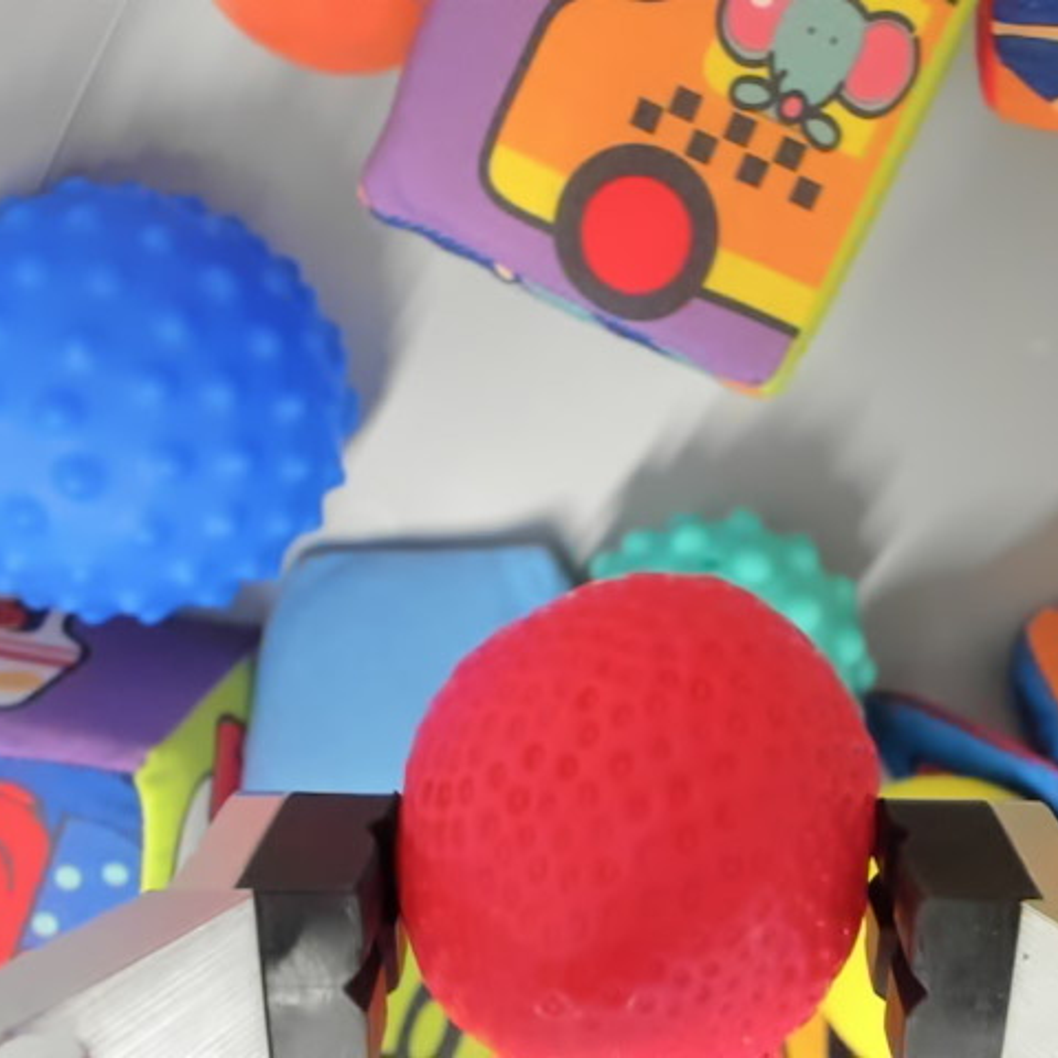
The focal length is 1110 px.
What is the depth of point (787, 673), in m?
0.107
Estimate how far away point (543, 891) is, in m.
0.094
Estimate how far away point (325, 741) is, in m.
0.247
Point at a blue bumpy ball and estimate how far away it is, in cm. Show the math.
Pixel: (142, 402)
Edges: (143, 188), (143, 618)
Size in the image = 618 - 188 = 430 px
Real size ≈ 8.0 cm
Depth = focal length * real size / size in the image = 1110 * 8.0 / 430 = 20.7 cm
